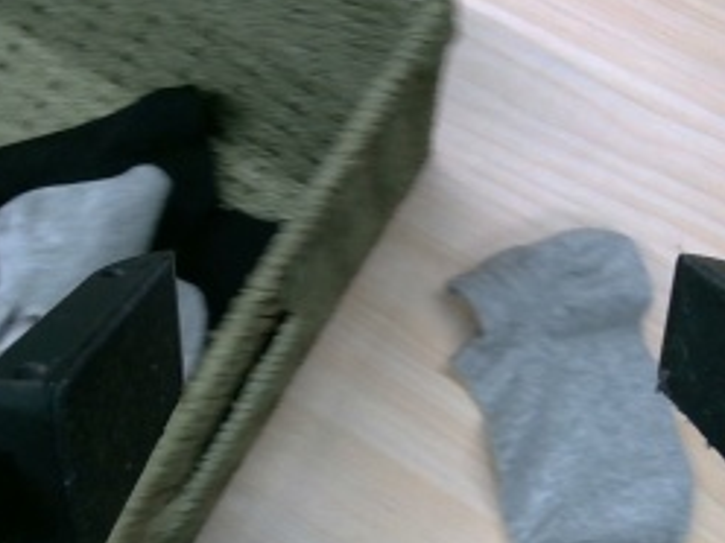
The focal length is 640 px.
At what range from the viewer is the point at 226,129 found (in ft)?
0.892

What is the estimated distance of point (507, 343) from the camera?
245mm

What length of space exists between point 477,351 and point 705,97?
14.4cm

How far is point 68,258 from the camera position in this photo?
20.7 centimetres

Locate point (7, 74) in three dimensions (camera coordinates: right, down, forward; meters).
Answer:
(-0.162, -0.090, 0.285)

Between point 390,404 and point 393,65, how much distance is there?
152 mm

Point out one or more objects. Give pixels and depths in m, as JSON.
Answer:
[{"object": "loose grey sock", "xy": [580, 392], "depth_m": 0.255}, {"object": "basket wall", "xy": [390, 86], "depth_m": 0.149}]

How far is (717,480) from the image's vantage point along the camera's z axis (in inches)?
9.79

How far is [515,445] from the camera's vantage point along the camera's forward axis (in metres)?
0.255

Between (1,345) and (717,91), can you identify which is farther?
(717,91)

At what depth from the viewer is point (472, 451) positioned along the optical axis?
25.7cm

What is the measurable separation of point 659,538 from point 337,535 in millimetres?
125

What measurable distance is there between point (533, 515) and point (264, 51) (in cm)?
21.9

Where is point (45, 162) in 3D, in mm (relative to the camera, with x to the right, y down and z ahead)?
(-124, -43, 247)

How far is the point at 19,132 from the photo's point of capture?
0.923 ft

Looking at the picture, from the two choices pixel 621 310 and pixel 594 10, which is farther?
pixel 594 10

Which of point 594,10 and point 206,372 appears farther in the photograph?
point 594,10

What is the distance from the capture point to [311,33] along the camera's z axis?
0.218 metres
